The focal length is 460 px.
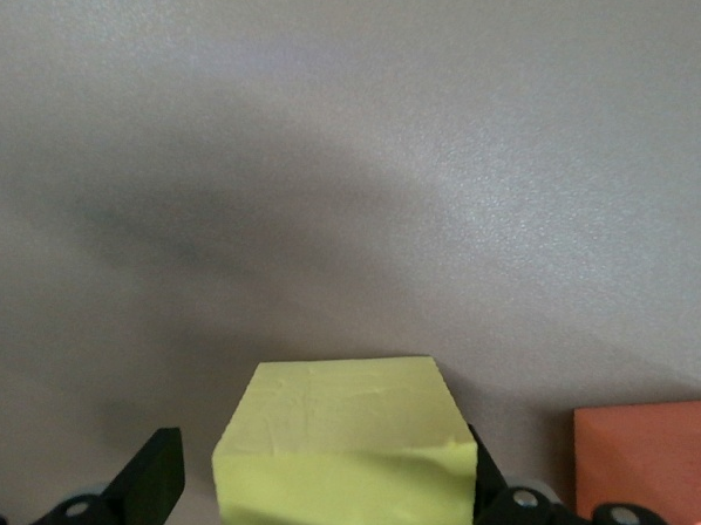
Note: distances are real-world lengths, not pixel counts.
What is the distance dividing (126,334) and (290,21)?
12.5 cm

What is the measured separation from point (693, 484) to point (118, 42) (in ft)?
0.721

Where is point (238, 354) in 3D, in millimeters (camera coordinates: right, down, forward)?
(-41, 34, 166)

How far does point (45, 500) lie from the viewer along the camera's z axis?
0.177m

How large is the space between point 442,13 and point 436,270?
3.32 inches

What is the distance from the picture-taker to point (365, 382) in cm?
14.3

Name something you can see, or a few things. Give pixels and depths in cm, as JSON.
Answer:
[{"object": "yellow-green cube", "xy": [339, 418], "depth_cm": 12.1}]

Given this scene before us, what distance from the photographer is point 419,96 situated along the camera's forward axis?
5.95 inches

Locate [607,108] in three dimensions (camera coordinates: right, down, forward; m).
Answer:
(0.085, -0.051, 0.150)

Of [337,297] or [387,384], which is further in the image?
[337,297]

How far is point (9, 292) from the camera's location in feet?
0.542

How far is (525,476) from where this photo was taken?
16.9 centimetres

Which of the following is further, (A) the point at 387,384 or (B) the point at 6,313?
(B) the point at 6,313

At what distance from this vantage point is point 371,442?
0.357 feet

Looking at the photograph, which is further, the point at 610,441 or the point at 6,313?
the point at 6,313

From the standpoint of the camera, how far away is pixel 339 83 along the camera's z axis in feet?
0.497

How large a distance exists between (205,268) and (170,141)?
0.150ft

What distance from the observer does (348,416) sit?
0.400 feet
